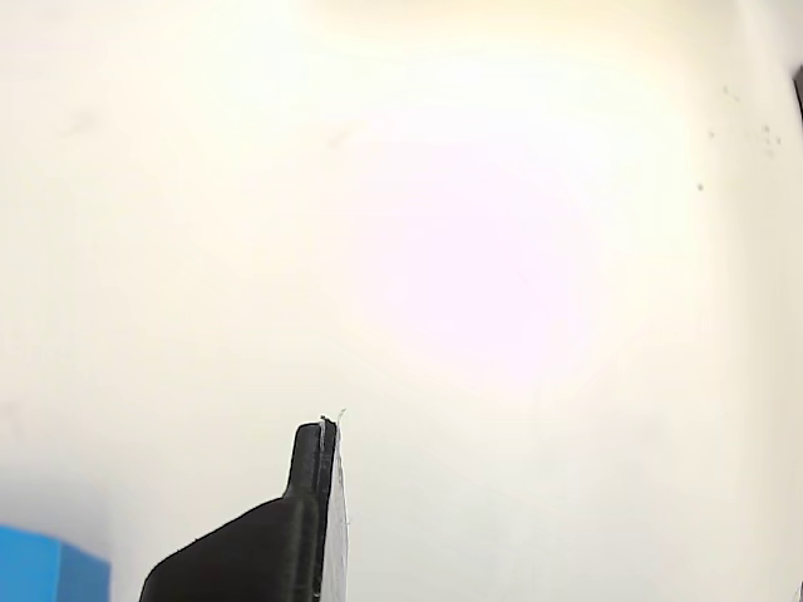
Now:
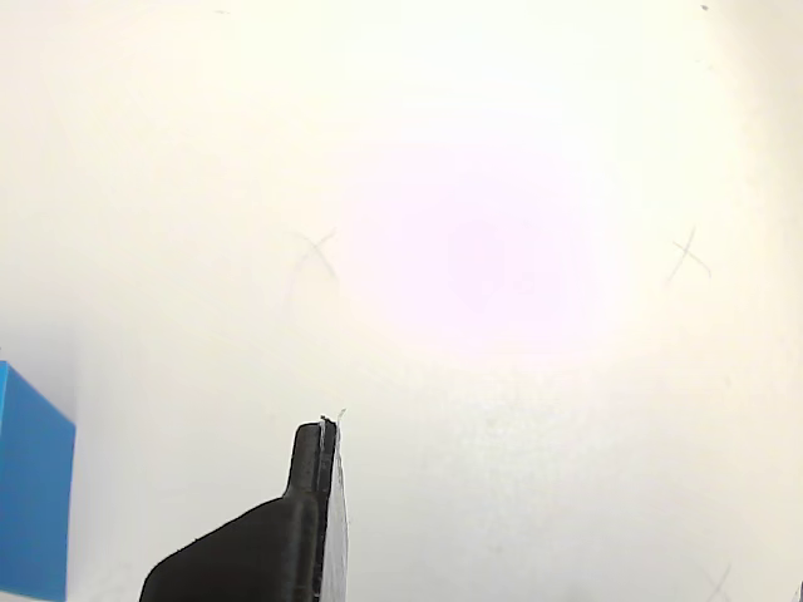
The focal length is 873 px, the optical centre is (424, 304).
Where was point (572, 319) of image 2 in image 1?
[554, 503]
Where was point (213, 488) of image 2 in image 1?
out of view
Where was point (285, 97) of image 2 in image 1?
[303, 276]
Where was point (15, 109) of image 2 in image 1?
[48, 262]
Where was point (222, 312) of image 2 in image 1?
[244, 485]
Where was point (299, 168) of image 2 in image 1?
[315, 352]
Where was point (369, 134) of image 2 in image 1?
[381, 320]
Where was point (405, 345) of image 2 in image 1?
[405, 523]
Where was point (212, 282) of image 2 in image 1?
[235, 457]
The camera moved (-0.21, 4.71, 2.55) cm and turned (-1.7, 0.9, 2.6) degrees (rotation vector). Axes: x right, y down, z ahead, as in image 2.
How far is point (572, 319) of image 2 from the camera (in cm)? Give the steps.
Match in image 1: (554, 503)
Lens distortion: too large to triangulate
Depth by eye ≈ 23.2 cm
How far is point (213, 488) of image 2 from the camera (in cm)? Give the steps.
Match in image 1: out of view, so can't triangulate
Depth by eye ≈ 20.7 cm
